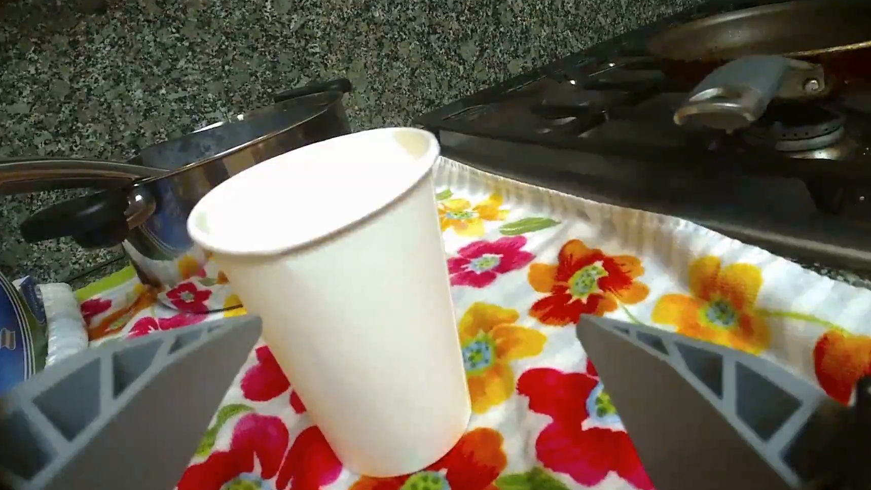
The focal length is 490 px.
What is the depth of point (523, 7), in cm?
71.9
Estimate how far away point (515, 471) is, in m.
0.158
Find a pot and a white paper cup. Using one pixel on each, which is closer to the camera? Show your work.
Pot: at (140, 209), depth ≈ 28.3 cm
White paper cup: at (325, 234), depth ≈ 12.1 cm
Comparison: 12.1 < 28.3
Answer: white paper cup
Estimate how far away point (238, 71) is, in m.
0.547
